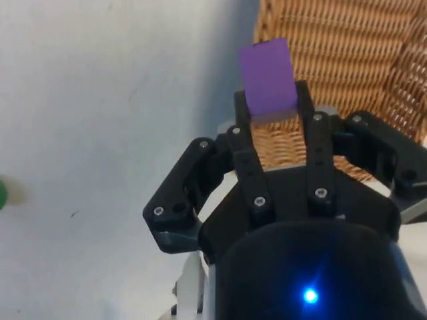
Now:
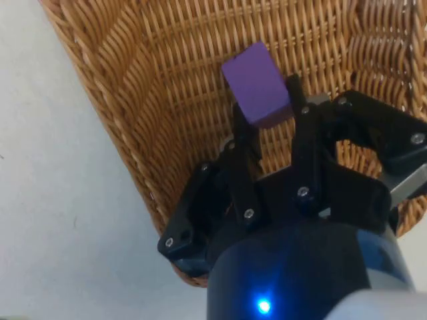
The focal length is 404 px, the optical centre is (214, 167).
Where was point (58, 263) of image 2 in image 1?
[92, 133]
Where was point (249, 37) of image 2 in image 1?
out of view
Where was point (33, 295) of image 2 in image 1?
[47, 159]
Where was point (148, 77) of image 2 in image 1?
out of view
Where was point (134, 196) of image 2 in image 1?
[195, 91]
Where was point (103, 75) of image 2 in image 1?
out of view
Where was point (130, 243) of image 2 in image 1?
[166, 135]
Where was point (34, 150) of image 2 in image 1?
[140, 15]
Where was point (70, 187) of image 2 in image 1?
[149, 62]
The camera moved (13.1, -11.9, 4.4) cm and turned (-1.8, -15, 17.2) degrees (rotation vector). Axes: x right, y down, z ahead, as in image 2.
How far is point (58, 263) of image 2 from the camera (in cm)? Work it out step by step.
Same point in image 1: (92, 133)
Lens distortion: small
Without the rotation = (92, 133) rotated by (1.8, 15, -17.2) degrees = (193, 143)
Disparity in x = 193 - 58 = 135 px
Pixels from centre = 193 - 214 = -21 px
Depth = (focal length * move right - pixels from centre * move ahead) / disparity = (404 * 13.1 - (-21) * 4.4) / 135 = (5292.4 - (-92.4)) / 135 = 5384.8 / 135 = 39.9 cm
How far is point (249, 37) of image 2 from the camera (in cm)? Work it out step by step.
Same point in image 1: out of view, so can't triangulate
Depth ~ 26.0 cm
